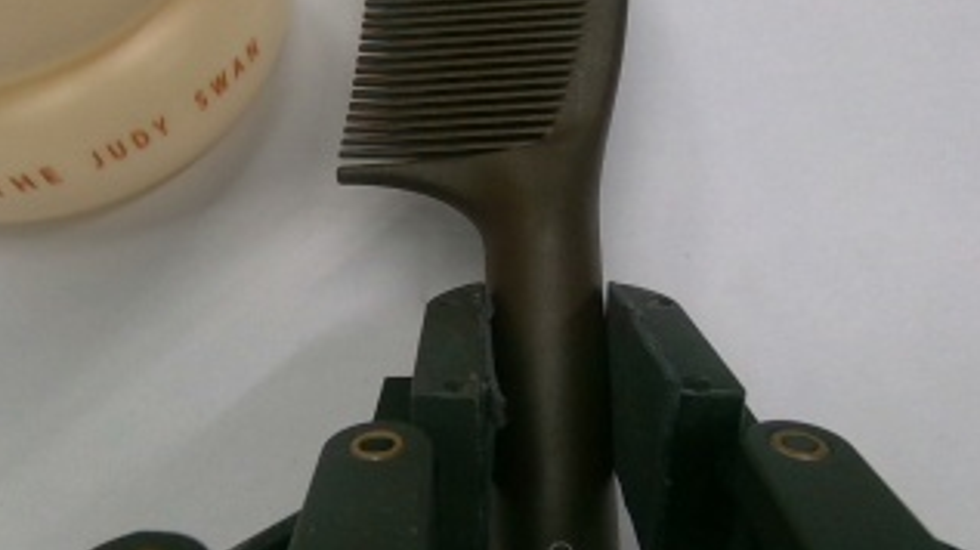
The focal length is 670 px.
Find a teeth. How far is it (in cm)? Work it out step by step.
Position in the image: (471, 23)
Edge pixels: (360, 63), (573, 63)
Size in the image = 573 - 360 = 213 px
Physical size ≈ 3.4 cm
Depth = focal length * physical size / size in the image = 670 * 3.4 / 213 = 10.7 cm
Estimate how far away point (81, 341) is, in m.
0.12
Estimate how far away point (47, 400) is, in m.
0.12
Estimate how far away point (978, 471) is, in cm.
11.9
